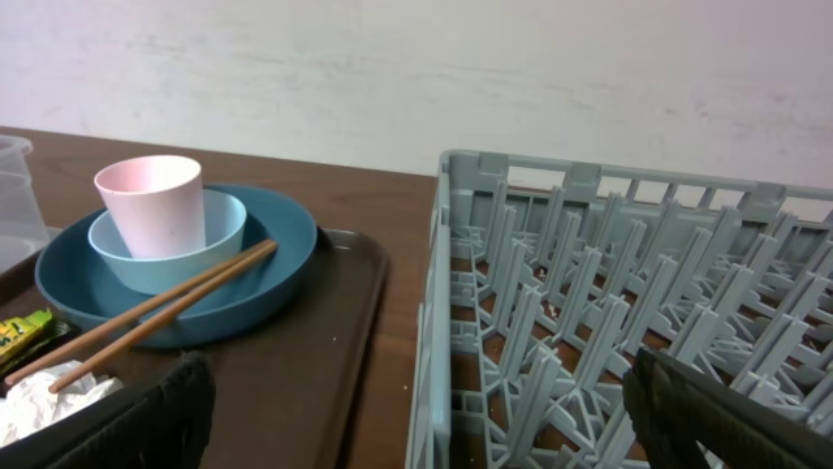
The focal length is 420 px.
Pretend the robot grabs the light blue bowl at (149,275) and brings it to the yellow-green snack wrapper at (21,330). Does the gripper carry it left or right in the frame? Left.
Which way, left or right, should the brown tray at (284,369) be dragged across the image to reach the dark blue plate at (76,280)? Left.
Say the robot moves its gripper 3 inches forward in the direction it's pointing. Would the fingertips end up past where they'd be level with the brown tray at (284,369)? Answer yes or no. No.
